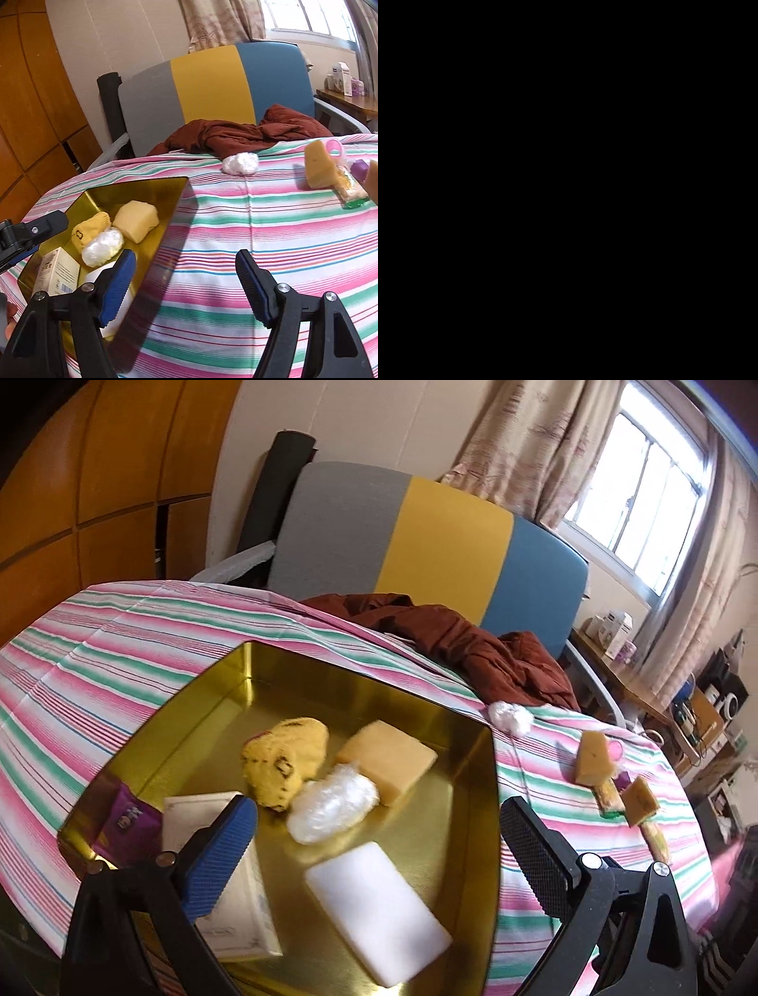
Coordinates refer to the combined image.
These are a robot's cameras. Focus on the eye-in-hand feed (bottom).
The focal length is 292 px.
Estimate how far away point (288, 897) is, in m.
0.165
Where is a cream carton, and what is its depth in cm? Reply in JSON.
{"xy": [246, 901], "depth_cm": 11.0}
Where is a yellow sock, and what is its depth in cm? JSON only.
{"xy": [283, 757], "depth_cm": 18.7}
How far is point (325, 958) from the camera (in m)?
0.138
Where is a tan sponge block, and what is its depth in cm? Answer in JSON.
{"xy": [388, 757], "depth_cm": 23.6}
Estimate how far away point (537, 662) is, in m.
0.652
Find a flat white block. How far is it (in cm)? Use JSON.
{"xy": [379, 905], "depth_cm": 15.2}
